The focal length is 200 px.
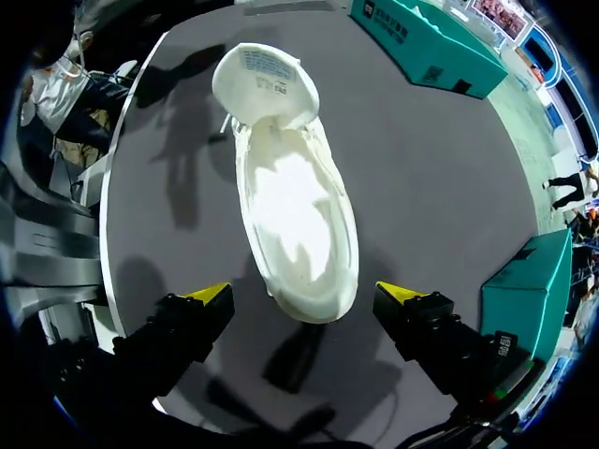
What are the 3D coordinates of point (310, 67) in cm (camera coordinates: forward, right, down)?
(28.5, 1.2, -26.4)

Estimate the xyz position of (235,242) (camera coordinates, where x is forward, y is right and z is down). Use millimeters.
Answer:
(224, -80, 33)

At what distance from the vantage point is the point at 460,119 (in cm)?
27.5

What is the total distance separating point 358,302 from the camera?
21.2cm

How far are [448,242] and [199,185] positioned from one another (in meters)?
0.355

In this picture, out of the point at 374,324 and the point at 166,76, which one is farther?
the point at 166,76

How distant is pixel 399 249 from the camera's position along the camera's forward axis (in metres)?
0.225

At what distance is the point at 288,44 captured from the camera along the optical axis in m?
0.303

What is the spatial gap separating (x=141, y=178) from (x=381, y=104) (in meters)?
0.409

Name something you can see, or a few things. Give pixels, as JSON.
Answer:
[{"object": "shoe", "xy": [294, 215]}]

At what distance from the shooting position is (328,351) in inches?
7.87

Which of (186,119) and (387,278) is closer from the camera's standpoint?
(387,278)

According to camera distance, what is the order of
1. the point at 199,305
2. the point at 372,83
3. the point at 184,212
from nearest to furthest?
the point at 199,305, the point at 184,212, the point at 372,83

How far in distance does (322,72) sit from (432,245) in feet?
1.081

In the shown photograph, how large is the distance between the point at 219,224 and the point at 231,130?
13.5 centimetres

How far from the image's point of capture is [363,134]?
0.838ft

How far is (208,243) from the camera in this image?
22.2 cm

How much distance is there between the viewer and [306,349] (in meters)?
0.200
